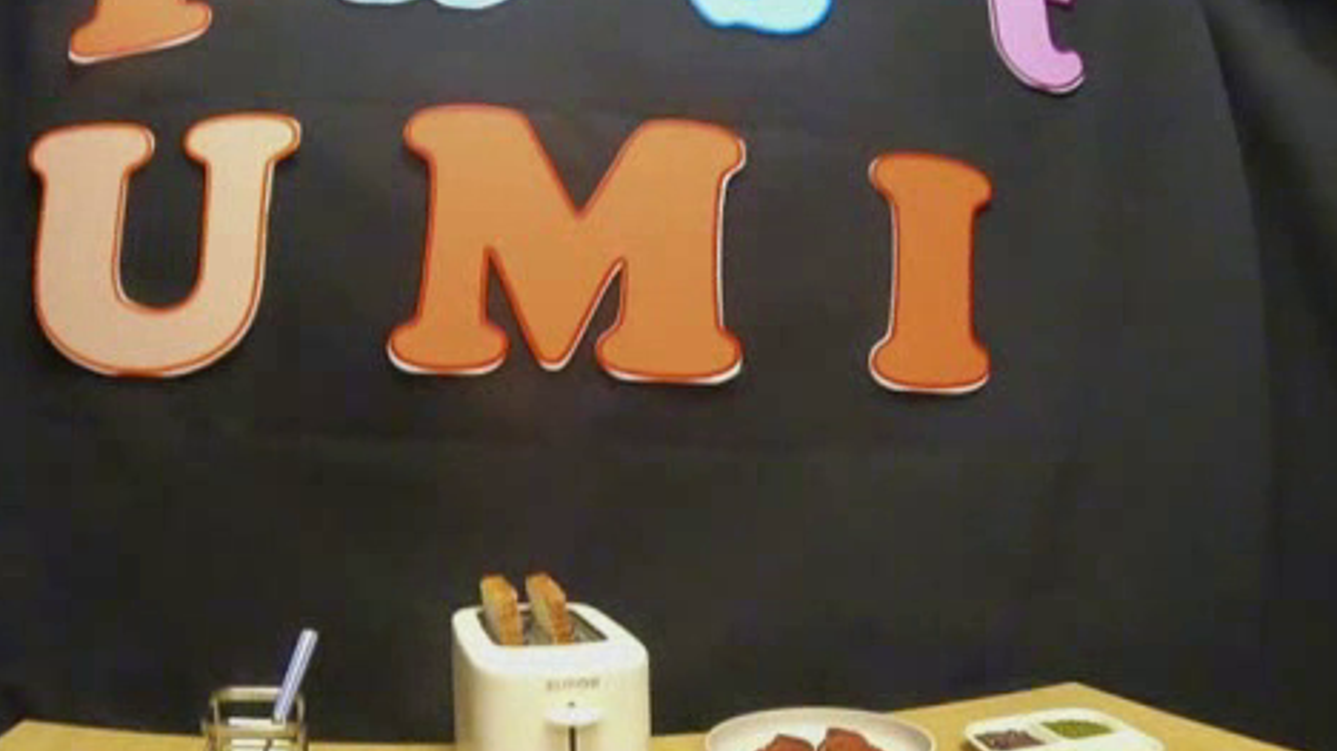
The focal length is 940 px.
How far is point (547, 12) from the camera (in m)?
0.92
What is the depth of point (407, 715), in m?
0.83
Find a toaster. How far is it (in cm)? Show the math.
Location: (541, 698)
Opposite edges: (455, 730), (649, 723)
Size in the image = sqrt((649 - 455)^2 + (730 - 723)^2) = 194 px
Physical size: about 12.4 cm
Depth = focal length * physical size / size in the image = 940 * 12.4 / 194 = 60.1 cm
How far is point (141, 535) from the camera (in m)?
0.81
